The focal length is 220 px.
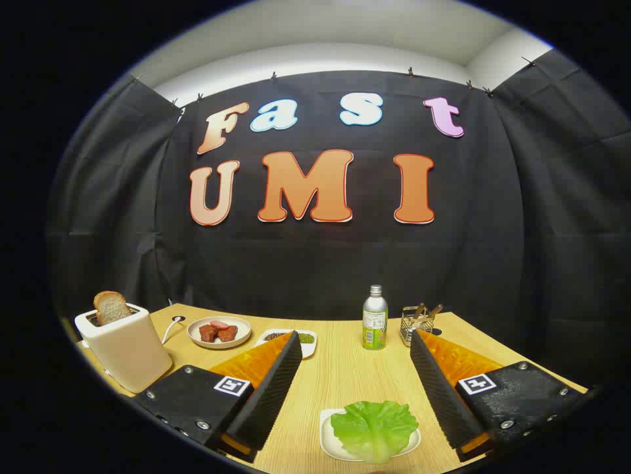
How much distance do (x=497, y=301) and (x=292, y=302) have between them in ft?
2.91

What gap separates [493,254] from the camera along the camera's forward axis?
0.65m

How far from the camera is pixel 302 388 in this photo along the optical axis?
0.35 meters

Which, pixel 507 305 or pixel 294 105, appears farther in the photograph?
pixel 294 105

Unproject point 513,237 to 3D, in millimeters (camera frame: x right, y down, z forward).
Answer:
(807, -10, 614)

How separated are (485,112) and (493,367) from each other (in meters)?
1.19

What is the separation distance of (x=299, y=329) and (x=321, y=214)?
1.581 ft

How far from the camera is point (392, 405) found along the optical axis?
220 millimetres

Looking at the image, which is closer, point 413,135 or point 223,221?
point 413,135

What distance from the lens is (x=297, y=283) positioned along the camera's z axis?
0.84 meters

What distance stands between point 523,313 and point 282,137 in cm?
142.9

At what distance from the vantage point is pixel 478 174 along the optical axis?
0.68 meters

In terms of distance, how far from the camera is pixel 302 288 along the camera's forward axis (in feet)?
2.75

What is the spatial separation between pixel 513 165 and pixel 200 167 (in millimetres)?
1498

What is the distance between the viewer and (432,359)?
0.09 m

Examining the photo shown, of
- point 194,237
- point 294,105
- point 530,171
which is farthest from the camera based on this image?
point 194,237

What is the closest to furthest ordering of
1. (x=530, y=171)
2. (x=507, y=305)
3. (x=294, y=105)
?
(x=530, y=171), (x=507, y=305), (x=294, y=105)

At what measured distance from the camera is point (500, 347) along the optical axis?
0.34 meters

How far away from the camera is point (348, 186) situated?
792 millimetres

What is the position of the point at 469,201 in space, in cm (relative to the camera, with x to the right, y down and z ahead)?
(60.8, -17.7, 69.5)

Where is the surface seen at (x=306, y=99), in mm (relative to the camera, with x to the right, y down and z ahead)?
(-85, -756, 835)

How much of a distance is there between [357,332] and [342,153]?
75.3 centimetres

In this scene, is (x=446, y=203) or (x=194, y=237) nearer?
(x=446, y=203)
